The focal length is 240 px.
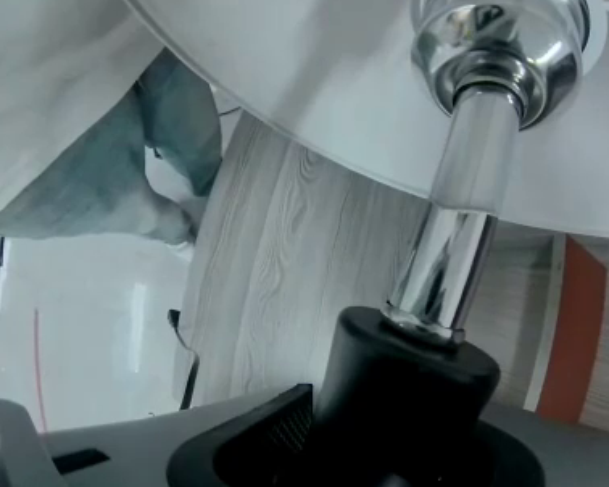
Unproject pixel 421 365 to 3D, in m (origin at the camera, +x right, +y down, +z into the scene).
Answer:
(0.028, 0.030, 0.051)

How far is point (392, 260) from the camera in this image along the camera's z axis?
38.8 cm

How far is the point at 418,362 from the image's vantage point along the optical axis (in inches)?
2.03

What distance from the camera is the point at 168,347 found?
107.9cm

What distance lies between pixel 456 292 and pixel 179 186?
1220mm

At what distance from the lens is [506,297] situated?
275 millimetres

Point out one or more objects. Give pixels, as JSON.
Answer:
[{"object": "round polished chrome stem", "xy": [458, 213]}]

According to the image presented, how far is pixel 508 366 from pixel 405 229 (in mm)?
274

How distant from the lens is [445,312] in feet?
0.188

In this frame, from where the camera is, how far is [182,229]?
96.3cm

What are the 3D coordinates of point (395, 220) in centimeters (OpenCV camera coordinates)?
(15.2, -4.2, 39.2)

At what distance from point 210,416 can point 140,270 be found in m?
1.262

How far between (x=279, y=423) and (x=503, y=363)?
0.350m

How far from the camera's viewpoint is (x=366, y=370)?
5.8cm

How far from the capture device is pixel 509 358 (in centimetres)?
23.8
